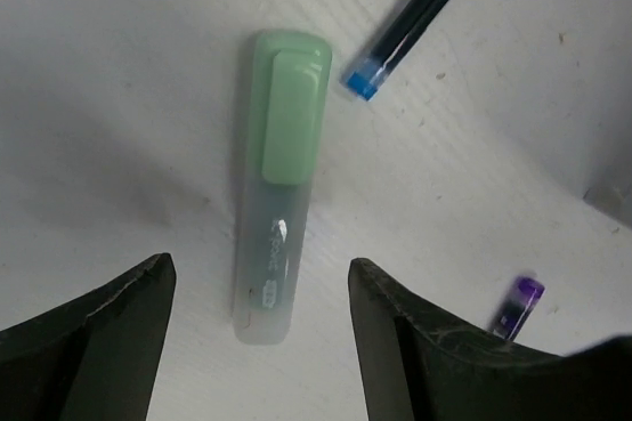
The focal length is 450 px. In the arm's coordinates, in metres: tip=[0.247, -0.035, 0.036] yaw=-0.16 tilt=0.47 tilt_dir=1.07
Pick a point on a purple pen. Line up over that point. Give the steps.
Purple pen: at (528, 290)
Where the gripper would land: (254, 246)
Offset right in the picture ≈ 0.121 m
Offset up in the picture ≈ -0.035 m
Picture right, in the arm's axes = (cos(yaw), sin(yaw)) = (cos(-0.16), sin(-0.16)) = (0.987, -0.159)
Picture up, in the arm's axes = (-sin(yaw), cos(yaw)) = (0.159, 0.987)
Move = offset right × picture right + offset up × picture up = 0.121 × (0.987, -0.159) + (-0.035) × (0.159, 0.987) = (0.114, -0.054) m
Goal = tip + move = (0.247, -0.035) + (0.114, -0.054) = (0.361, -0.089) m
Length of the move = √(0.114² + (-0.054)²) = 0.126 m
Lined up to begin with (within 0.02 m)? 0.126 ≥ 0.02, so no
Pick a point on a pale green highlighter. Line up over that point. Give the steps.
Pale green highlighter: at (292, 62)
Where the gripper would land: (254, 246)
Offset right in the picture ≈ 0.013 m
Offset up in the picture ≈ 0.064 m
Picture right, in the arm's axes = (cos(yaw), sin(yaw)) = (cos(-0.16), sin(-0.16)) = (0.987, -0.159)
Picture up, in the arm's axes = (-sin(yaw), cos(yaw)) = (0.159, 0.987)
Move = offset right × picture right + offset up × picture up = 0.013 × (0.987, -0.159) + 0.064 × (0.159, 0.987) = (0.023, 0.061) m
Goal = tip + move = (0.247, -0.035) + (0.023, 0.061) = (0.270, 0.026) m
Length of the move = √(0.023² + 0.061²) = 0.065 m
Lined up to begin with (within 0.02 m)? 0.065 ≥ 0.02, so no
